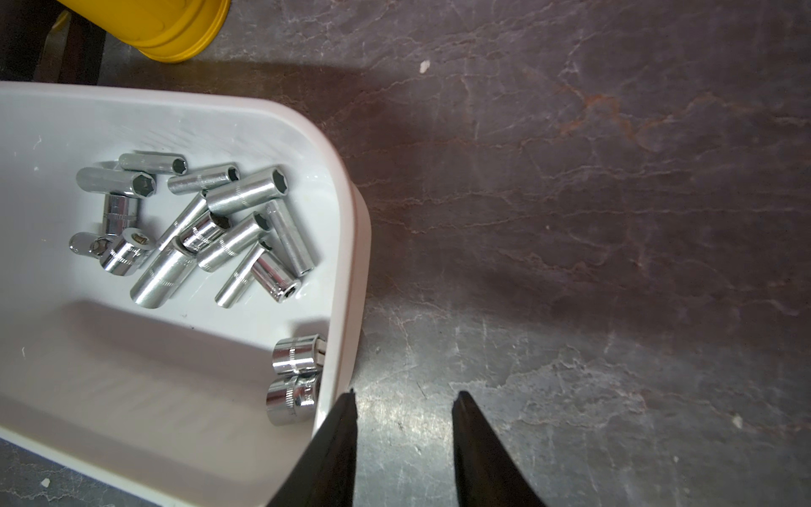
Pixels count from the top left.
Input: Which way should the camera pan to push the white storage box at (133, 389) out of the frame as quickly as possible: left or right?
Output: right
Input: If the gripper was sweeping leftward in the camera view to line up with the slim socket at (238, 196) and stopped now, which describes its error, stopped short or overshot?
Output: stopped short
Input: If grasping right here misses the slim socket, should the retry be further to the left or right in the camera view?
Output: left
